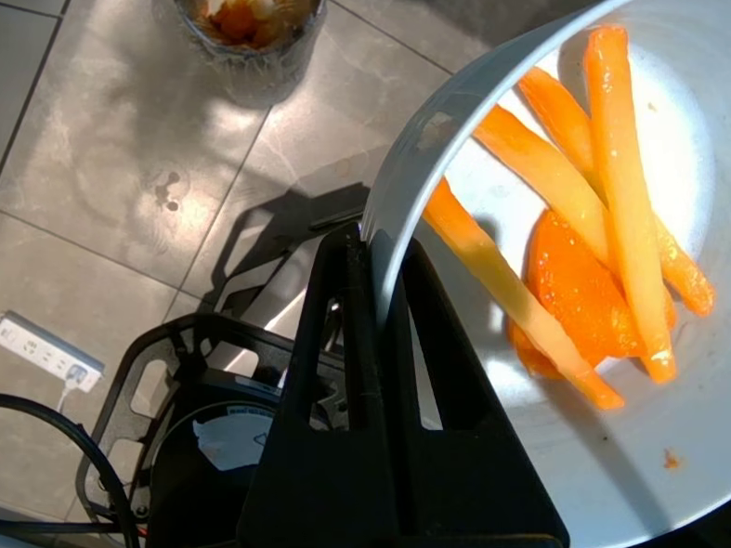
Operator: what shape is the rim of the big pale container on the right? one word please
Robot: round
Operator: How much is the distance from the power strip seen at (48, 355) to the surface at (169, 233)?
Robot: 33 centimeters
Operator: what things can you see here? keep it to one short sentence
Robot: there's a pale bowl with orange pieces in it, a black gripper, a white power strip, a clear container with orange stuff, some black equipment and a tiled floor.
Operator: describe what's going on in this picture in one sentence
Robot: a black gripper is at the edge of a pale bowl holding some orange and yellowish strips and a flat orange piece, above a sunlit tiled floor.
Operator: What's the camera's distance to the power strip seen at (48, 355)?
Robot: 111 centimeters
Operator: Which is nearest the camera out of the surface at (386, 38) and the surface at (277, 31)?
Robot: The surface at (277, 31)
